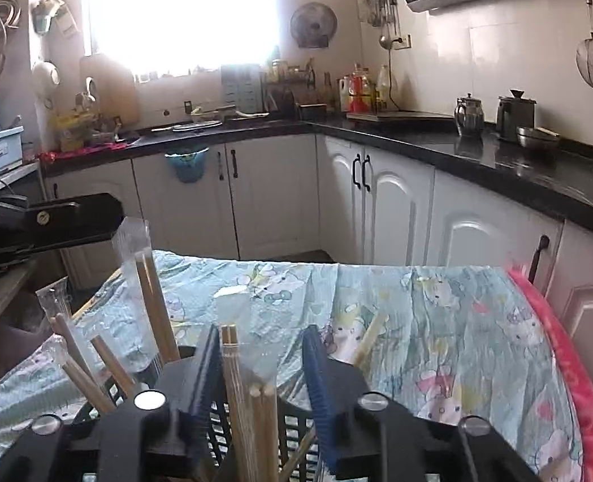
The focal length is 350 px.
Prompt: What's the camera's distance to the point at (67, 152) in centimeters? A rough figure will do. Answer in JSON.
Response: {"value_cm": 129}

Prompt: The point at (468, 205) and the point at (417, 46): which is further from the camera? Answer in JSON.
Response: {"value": "point at (417, 46)"}

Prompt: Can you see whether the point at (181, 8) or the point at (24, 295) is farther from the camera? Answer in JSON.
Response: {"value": "point at (181, 8)"}

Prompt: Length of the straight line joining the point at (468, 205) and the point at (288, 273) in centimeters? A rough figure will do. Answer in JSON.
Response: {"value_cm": 43}

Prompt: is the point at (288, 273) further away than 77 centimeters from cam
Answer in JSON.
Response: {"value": false}

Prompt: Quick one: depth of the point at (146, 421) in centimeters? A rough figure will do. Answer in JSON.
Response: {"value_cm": 7}

